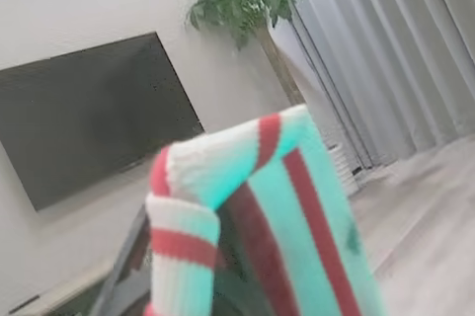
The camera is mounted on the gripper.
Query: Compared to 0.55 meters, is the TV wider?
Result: Yes.
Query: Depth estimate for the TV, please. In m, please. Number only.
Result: 2.67
